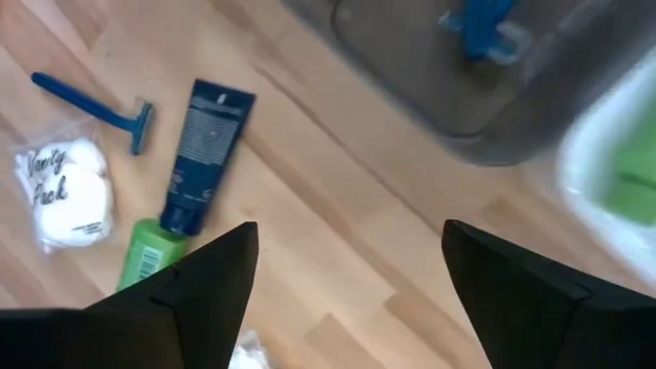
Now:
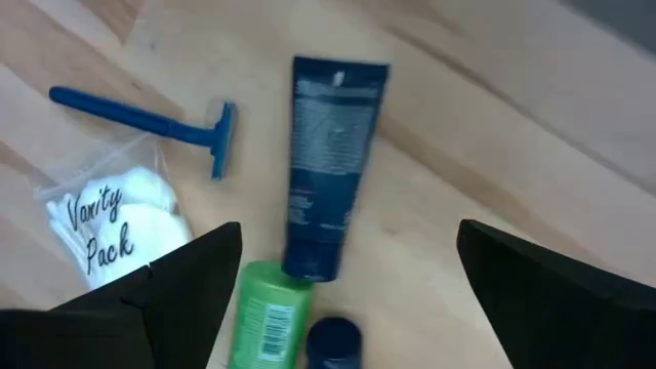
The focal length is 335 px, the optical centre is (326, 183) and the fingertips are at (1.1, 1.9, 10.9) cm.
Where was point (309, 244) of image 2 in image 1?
[176, 208]
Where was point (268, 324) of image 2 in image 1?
[143, 261]
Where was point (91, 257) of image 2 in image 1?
[36, 197]
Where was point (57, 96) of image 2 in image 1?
[37, 79]
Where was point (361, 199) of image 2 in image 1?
[227, 184]
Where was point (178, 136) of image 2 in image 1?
[109, 121]
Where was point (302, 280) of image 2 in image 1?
[173, 234]
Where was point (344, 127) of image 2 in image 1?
[216, 132]
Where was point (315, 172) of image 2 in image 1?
[189, 159]
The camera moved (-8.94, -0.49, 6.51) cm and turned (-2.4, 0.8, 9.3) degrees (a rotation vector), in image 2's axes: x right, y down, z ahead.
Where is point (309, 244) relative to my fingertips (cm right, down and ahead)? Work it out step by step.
Same point in image 1: (176, 208)
Lens distortion: small
With the camera's turn undone = (176, 208) rotated by (2.4, -0.8, -9.3) degrees = (176, 218)
Parallax in x = 176 − 309 = -133 px
Pixels from centre = 176 − 326 = -150 px
Depth = (focal length × move right − pixels from centre × move ahead) / parallax = (335 × (-8.94) − (-150) × 6.51) / (-133) = (-2994.9 − (-976.5)) / (-133) = -2018.4 / (-133) = 15.2 cm
Right of the camera = (x − centre x) × depth / focal length = (309 − 326) × 15.2 / 335 = -0.8 cm
Down from the camera = (y − centre y) × depth / focal length = (244 − 183) × 15.2 / 335 = 2.8 cm
Offset = (right, down, depth) − fingertips = (-0.8, 2.8, 15.2) − (1.1, 1.9, 10.9) = (-1.9, 0.9, 4.3) cm
Between the fingers? no
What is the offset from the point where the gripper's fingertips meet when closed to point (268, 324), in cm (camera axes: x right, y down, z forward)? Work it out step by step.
Same point in image 1: (143, 261)
Lens distortion: small
With the camera's turn undone = (143, 261) rotated by (2.4, -0.8, -9.3) degrees = (153, 276)
Parallax in x = 153 − 268 = -115 px
Pixels from centre = 153 − 326 = -173 px
Depth = (focal length × move right − pixels from centre × move ahead) / parallax = (335 × (-8.94) − (-173) × 6.51) / (-115) = (-2994.9 − (-1126.23)) / (-115) = -1868.67 / (-115) = 16.2 cm
Right of the camera = (x − centre x) × depth / focal length = (268 − 326) × 16.2 / 335 = -2.8 cm
Down from the camera = (y − centre y) × depth / focal length = (324 − 183) × 16.2 / 335 = 6.8 cm
Offset = (right, down, depth) − fingertips = (-2.8, 6.8, 16.2) − (1.1, 1.9, 10.9) = (-3.9, 4.9, 5.3) cm
Between the fingers? no
